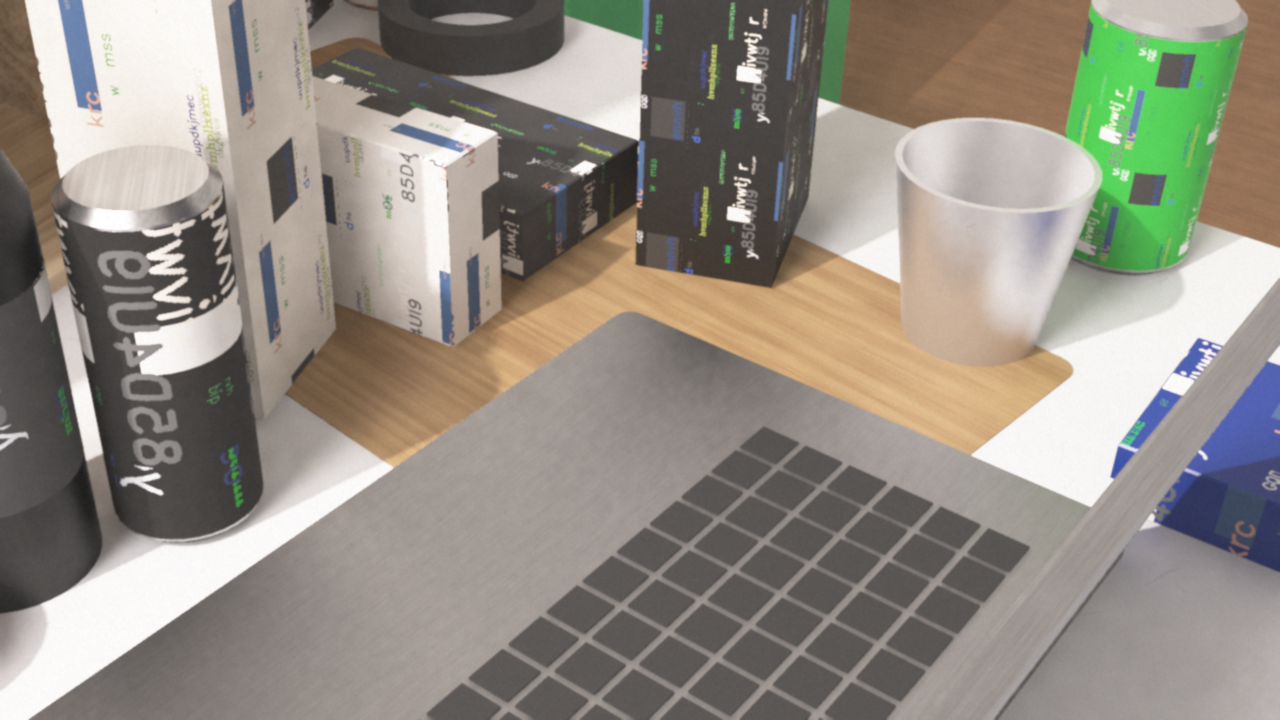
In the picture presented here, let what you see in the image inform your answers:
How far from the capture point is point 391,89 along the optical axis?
31.28 inches

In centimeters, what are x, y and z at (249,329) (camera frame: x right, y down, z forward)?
(-14.7, -1.2, 60.0)

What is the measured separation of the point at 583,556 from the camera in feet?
1.79

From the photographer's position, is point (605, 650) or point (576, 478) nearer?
point (605, 650)

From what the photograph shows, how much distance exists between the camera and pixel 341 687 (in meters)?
0.49

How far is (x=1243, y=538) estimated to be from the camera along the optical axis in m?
0.57

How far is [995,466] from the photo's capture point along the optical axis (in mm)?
593

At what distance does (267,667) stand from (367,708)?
37 mm

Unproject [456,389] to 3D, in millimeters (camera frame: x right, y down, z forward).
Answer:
(-74, 12, 645)

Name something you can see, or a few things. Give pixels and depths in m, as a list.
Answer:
- cup [981,253]: 0.629 m

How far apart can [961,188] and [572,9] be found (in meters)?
1.12

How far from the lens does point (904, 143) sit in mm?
660

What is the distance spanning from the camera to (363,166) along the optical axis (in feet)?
2.11

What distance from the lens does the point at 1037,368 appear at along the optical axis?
2.196 ft

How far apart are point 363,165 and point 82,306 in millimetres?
161

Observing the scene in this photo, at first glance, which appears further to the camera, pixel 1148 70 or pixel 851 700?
pixel 1148 70

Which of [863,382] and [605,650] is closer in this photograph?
[605,650]

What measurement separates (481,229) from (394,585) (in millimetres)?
182
